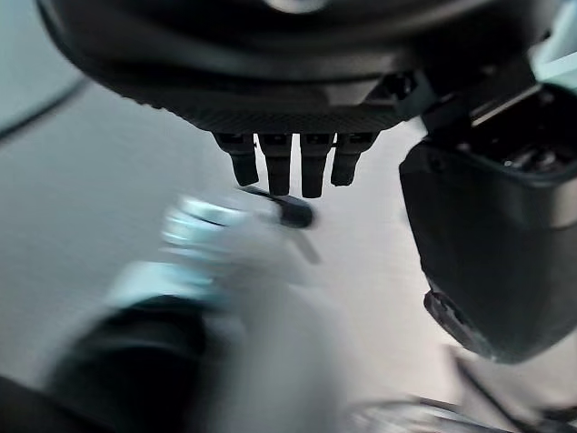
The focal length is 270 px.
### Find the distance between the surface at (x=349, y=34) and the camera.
That's 4 centimeters.

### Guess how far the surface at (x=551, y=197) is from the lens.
Its depth is about 4 centimeters.

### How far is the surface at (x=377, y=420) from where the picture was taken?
The camera is 69 centimeters from the surface at (x=377, y=420).

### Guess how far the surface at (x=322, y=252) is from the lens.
Somewhere near 64 centimeters.

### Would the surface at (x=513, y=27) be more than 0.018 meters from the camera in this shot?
yes

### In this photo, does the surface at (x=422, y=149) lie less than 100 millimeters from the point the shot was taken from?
yes

